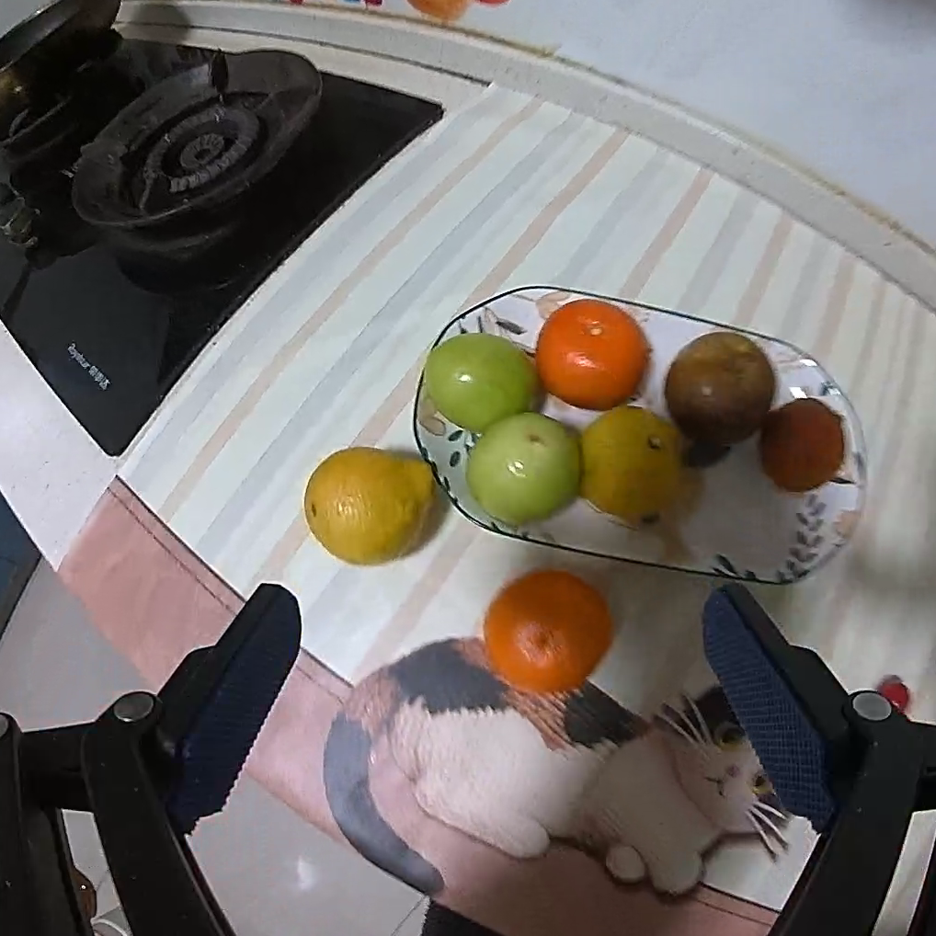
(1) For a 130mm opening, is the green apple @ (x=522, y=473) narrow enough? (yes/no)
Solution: Yes
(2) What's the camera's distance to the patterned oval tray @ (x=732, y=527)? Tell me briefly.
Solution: From the lens, the patterned oval tray @ (x=732, y=527) is about 308mm away.
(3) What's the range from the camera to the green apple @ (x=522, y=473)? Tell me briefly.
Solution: In camera coordinates, the green apple @ (x=522, y=473) has a depth of 261mm.
